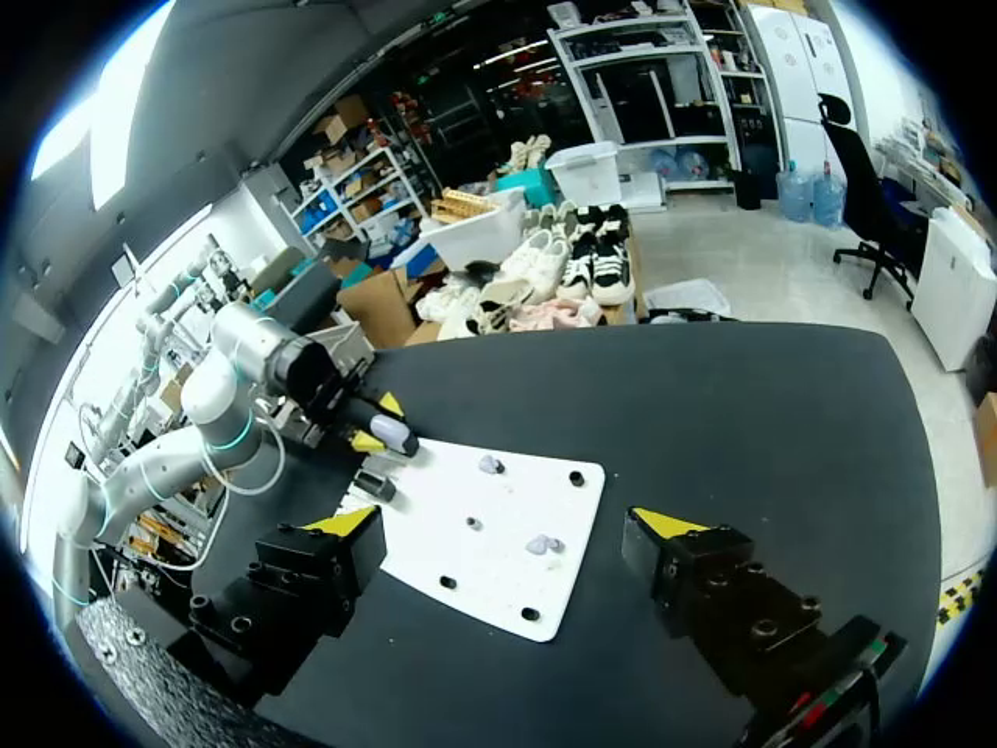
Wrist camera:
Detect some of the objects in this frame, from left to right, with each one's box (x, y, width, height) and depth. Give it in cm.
- cardboard box: [338, 273, 78, 76], 159.4 cm
- white board: [340, 439, 264, 203], 26.5 cm
- cardboard box: [351, 196, 31, 27], 326.2 cm
- white plastic bin: [419, 187, 108, 84], 113.5 cm
- teal box: [494, 164, 64, 45], 120.4 cm
- white sneaker: [500, 229, 53, 50], 95.9 cm
- white sneaker: [527, 240, 42, 64], 91.9 cm
- white plastic bin: [545, 142, 77, 64], 108.9 cm
- black sneaker: [556, 231, 41, 70], 84.4 cm
- black sneaker: [590, 237, 44, 70], 77.8 cm

